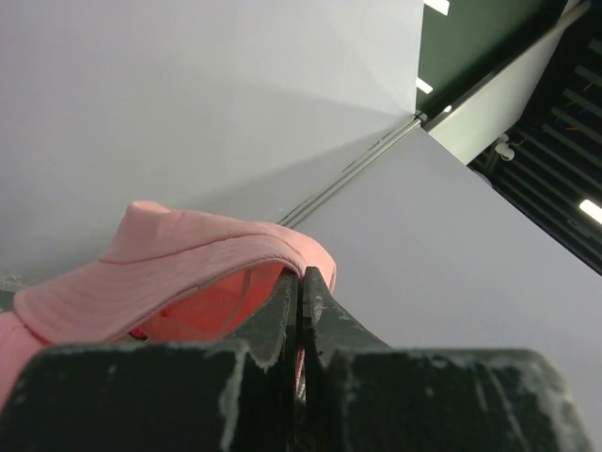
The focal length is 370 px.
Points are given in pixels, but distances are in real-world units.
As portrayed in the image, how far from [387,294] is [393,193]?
0.29m

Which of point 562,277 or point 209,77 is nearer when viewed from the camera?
point 209,77

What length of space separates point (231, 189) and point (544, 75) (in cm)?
201.0

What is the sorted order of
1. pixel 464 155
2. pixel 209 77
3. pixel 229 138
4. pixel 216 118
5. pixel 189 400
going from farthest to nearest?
pixel 464 155 > pixel 229 138 > pixel 216 118 > pixel 209 77 > pixel 189 400

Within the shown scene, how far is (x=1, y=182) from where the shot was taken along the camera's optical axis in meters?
0.47

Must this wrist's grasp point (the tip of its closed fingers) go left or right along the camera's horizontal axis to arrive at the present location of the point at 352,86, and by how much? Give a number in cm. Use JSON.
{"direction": "right", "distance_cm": 10.2}

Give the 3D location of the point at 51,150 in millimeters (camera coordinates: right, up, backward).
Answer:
(-337, 99, -479)

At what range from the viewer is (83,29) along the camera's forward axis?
1.350ft

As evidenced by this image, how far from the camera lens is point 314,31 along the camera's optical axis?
61.6cm

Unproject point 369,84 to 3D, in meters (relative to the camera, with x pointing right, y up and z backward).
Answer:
(0.142, 0.320, -0.831)

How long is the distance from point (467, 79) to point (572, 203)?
1432 millimetres

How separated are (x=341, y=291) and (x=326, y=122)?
0.44m

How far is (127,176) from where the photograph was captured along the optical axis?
58.5 centimetres

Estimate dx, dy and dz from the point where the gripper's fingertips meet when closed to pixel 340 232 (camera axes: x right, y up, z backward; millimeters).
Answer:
(99, 0, -889)

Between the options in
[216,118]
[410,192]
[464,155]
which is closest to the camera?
[216,118]

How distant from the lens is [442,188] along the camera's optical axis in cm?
102.7

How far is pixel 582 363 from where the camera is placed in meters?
0.83

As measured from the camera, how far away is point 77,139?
0.49 metres

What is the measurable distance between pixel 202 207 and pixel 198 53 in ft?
1.09

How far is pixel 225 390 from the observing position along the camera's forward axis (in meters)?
0.03

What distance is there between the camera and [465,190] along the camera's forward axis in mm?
1015

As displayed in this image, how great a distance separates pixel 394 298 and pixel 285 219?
36.7cm

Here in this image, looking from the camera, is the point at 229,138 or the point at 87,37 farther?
the point at 229,138

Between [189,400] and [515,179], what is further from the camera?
[515,179]

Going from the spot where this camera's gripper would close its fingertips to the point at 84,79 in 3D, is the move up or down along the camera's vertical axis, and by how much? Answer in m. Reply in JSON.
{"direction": "up", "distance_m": 0.198}

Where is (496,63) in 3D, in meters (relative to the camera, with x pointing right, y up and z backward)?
(0.840, 0.715, -1.609)

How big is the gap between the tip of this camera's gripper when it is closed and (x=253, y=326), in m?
0.06
